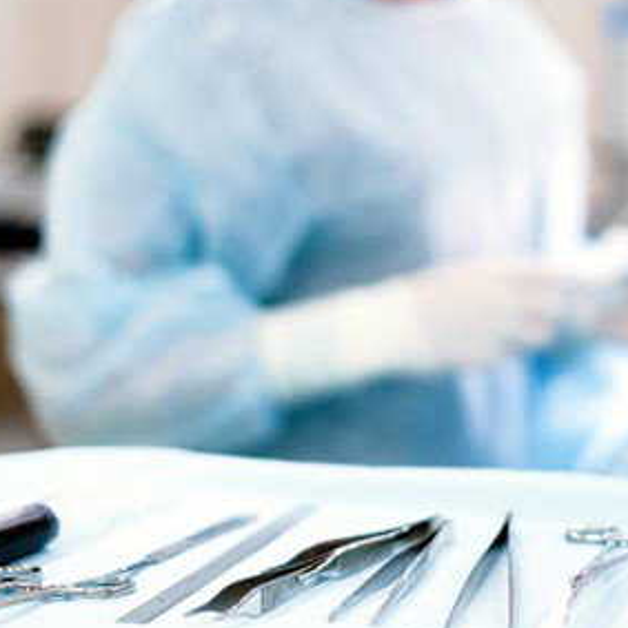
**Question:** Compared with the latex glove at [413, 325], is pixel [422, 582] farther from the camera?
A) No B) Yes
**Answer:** A

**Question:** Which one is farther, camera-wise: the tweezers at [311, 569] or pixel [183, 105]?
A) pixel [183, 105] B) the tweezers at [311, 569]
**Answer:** A

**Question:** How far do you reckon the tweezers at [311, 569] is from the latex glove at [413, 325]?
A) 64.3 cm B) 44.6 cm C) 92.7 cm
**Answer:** A

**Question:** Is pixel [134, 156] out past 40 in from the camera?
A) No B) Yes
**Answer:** B

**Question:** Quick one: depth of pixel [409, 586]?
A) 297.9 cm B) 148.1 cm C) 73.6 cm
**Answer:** B

